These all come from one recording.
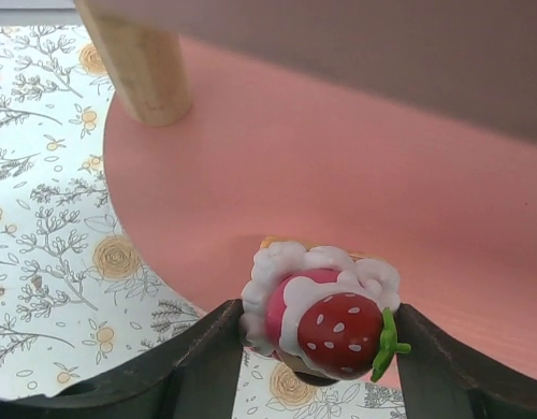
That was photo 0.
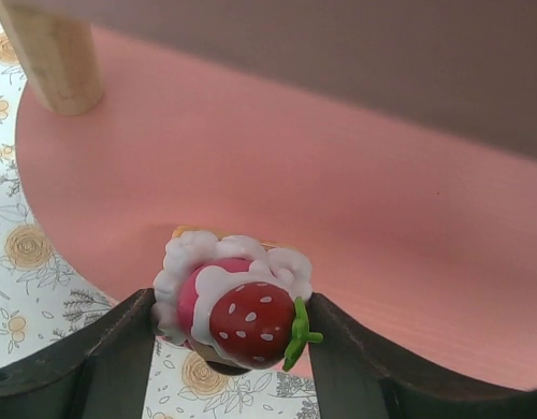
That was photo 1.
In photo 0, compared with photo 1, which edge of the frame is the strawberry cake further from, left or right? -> Left
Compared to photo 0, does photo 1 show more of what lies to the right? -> Yes
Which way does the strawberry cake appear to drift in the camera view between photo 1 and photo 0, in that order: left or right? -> Right
